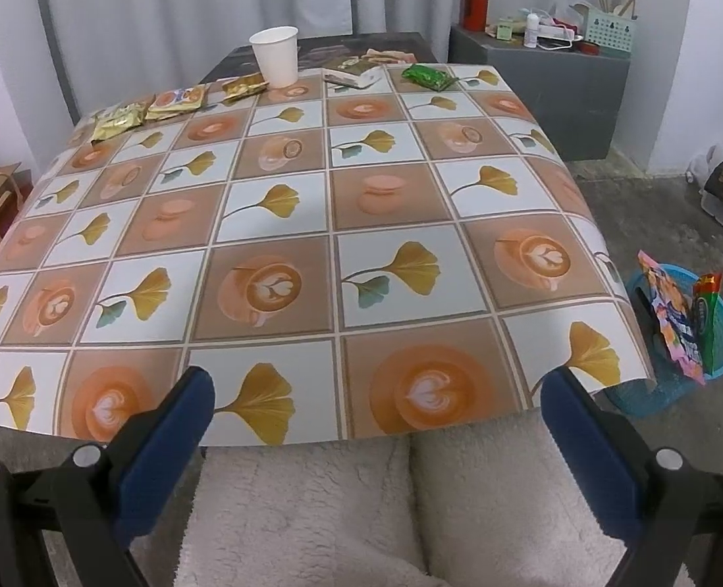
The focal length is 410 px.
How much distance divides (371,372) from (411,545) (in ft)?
0.373

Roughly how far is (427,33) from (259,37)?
86.3cm

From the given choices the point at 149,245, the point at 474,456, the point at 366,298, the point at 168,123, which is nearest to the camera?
the point at 474,456

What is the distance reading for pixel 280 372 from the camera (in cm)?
23.7

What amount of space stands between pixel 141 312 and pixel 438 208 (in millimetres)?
252

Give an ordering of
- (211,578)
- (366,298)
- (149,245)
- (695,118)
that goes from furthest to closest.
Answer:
(695,118) > (149,245) > (366,298) > (211,578)

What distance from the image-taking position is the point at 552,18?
1023mm

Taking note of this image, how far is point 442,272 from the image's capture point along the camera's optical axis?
0.929 ft

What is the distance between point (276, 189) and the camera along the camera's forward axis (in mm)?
363

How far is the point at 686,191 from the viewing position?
112.2 cm

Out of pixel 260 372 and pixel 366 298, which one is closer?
pixel 260 372

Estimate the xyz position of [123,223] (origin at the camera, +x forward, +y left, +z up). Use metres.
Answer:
(0.348, 0.236, 0.065)

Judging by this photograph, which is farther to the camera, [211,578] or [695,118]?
[695,118]

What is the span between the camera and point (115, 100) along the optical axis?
3.597 ft

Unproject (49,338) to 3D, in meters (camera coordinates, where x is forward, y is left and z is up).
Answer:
(0.257, 0.253, -0.042)

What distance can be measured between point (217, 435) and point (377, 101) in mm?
444

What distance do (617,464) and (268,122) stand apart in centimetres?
49.6

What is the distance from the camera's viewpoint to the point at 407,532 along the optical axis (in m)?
0.216

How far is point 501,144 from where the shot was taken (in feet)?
1.310

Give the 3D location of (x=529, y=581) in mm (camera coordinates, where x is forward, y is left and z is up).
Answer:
(169, -90, -162)

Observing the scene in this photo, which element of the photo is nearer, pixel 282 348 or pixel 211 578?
pixel 211 578

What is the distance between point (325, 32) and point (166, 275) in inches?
41.33

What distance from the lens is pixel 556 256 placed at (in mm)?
287
